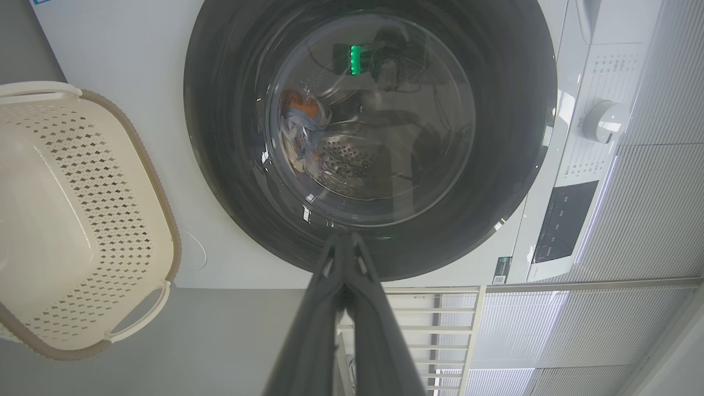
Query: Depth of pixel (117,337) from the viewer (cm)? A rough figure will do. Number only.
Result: 31
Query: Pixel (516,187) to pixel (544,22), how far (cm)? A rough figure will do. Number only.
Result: 19
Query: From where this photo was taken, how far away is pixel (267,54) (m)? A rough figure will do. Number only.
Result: 0.32
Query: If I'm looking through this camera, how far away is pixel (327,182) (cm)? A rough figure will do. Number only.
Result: 46
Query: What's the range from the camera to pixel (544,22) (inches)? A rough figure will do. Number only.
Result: 11
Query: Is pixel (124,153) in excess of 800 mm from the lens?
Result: no
